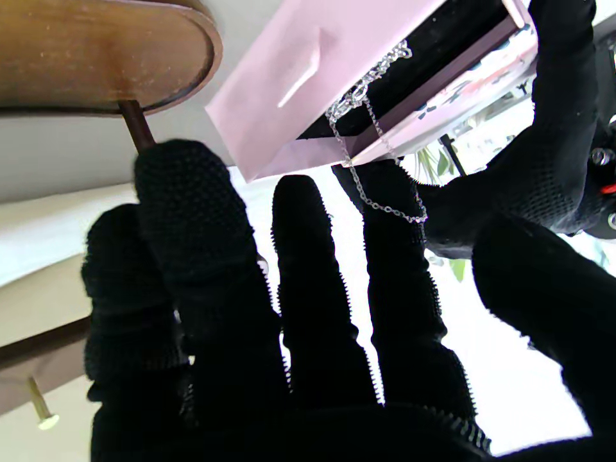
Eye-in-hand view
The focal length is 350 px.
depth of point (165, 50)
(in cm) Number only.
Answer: 23.4
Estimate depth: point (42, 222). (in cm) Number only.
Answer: 38.1
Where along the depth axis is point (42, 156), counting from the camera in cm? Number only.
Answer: 30.0
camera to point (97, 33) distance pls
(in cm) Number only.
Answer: 19.8
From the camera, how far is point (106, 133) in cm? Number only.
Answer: 30.9
